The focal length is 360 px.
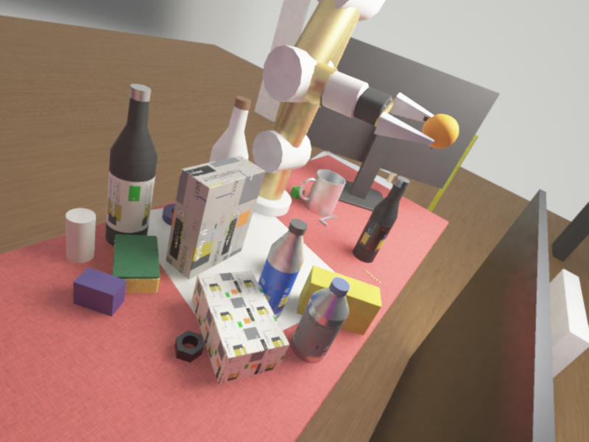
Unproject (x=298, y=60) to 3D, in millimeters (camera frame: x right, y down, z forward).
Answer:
(8, -299, 673)

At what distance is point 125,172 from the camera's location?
606 mm

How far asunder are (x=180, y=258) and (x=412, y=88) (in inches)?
32.20

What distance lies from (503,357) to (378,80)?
0.81 metres

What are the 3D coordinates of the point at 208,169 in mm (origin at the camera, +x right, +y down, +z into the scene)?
(-149, -89, 627)

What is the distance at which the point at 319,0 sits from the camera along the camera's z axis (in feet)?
2.31

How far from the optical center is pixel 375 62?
3.361ft

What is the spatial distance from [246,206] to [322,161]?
76.6 centimetres

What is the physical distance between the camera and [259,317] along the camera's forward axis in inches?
22.62

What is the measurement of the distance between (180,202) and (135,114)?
157 millimetres

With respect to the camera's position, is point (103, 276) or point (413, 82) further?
point (413, 82)

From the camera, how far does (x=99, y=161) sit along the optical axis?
6.874 feet

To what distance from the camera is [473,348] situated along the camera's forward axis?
706 millimetres

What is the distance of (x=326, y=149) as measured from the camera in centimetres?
116.4

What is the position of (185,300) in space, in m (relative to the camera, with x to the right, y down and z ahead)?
(-0.193, 0.140, 0.638)

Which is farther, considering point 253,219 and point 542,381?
point 253,219

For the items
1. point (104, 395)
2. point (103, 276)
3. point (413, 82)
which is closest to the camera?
point (104, 395)

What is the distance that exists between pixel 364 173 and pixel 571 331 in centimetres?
86.9

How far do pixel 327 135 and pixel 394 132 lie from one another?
50.0 cm

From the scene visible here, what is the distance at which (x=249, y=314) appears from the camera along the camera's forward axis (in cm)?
57.4

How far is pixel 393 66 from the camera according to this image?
3.374ft

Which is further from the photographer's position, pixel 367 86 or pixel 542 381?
pixel 367 86

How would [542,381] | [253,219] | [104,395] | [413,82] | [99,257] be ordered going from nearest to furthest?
1. [542,381]
2. [104,395]
3. [99,257]
4. [253,219]
5. [413,82]
